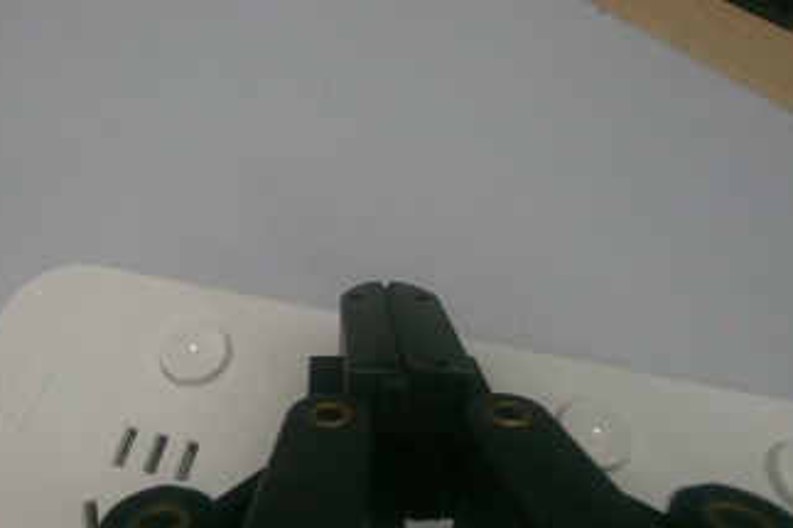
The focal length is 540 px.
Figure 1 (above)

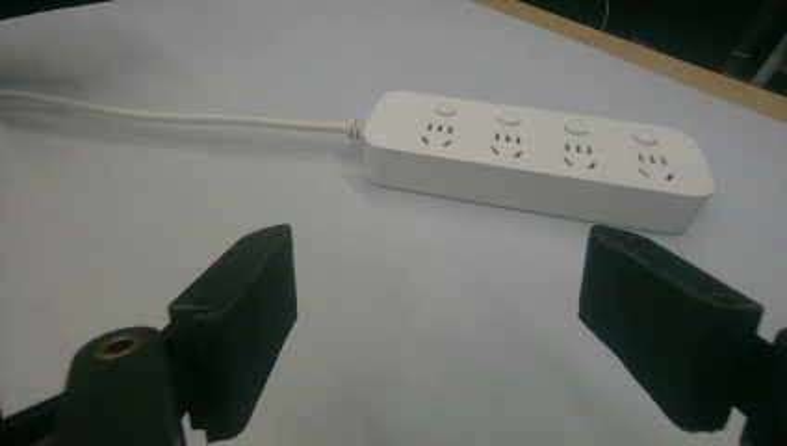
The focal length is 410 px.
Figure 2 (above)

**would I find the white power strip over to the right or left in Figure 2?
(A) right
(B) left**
A

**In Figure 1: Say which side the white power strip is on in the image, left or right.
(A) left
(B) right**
A

